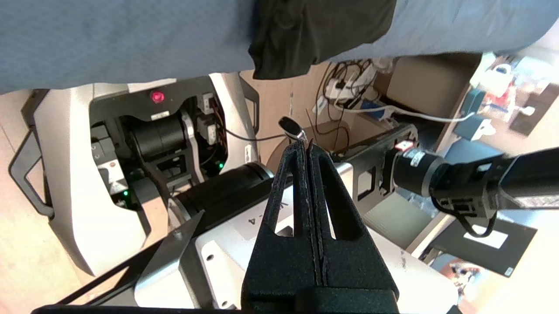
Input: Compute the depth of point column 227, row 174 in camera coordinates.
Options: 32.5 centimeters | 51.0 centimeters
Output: 51.0 centimeters
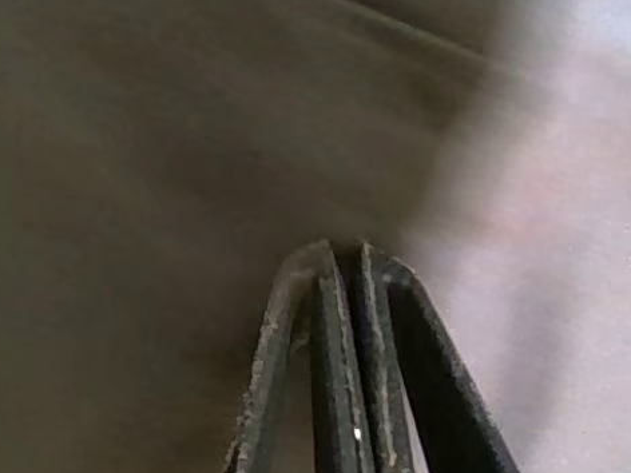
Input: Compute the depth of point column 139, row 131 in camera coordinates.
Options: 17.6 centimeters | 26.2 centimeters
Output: 17.6 centimeters
